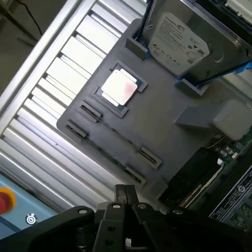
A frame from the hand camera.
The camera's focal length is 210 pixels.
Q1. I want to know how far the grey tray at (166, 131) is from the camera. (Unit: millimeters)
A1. around 321 mm

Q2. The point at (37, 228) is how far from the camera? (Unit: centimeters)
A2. around 8.3 cm

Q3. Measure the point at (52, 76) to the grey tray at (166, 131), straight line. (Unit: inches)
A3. around 7.8 in

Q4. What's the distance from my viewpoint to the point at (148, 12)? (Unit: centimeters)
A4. around 21.6 cm

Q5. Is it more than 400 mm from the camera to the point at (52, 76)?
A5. no

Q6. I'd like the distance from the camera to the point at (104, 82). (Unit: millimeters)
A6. around 311 mm

